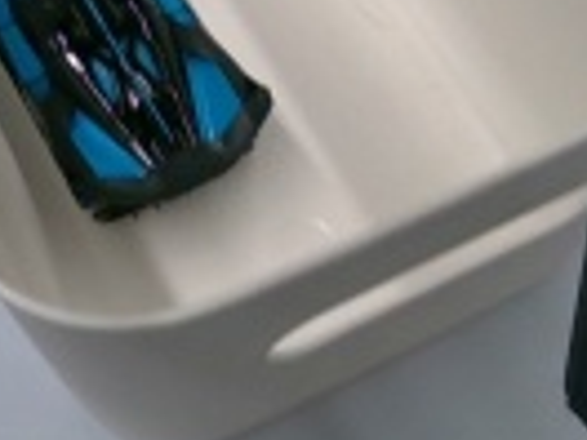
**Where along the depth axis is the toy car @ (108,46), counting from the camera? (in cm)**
30.4 centimetres.

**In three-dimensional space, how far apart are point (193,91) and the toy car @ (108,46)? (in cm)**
3.2 centimetres.

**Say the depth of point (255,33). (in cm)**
35.4 centimetres.

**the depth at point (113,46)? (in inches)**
12.0 inches.

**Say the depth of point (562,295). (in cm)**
32.0 centimetres.

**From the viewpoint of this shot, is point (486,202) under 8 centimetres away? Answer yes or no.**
No.

